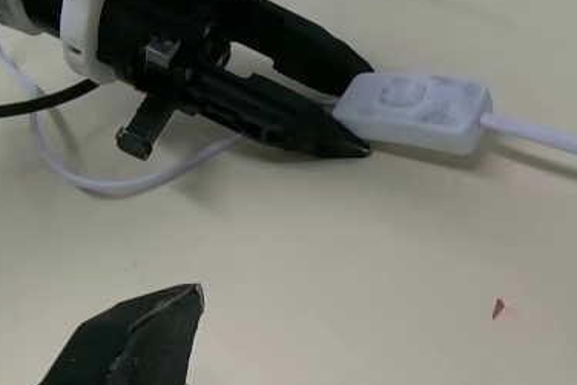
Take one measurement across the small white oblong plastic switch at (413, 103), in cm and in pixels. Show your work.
True size ≈ 2.8 cm
Endpoints: (407, 145), (418, 74)
Apparent size = √((418 - 407)² + (145 - 74)²) = 72 px
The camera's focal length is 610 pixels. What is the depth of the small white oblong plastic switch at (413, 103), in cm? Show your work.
Distance from the camera = focal length · true size / apparent size = 610 · 2.8 / 72 = 23.7 cm
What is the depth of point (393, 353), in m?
0.186
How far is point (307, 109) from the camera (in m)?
0.228
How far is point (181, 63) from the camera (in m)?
0.221
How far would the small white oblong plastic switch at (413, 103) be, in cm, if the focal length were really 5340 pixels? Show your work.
Distance from the camera = focal length · true size / apparent size = 5340 · 2.8 / 72 = 207.7 cm
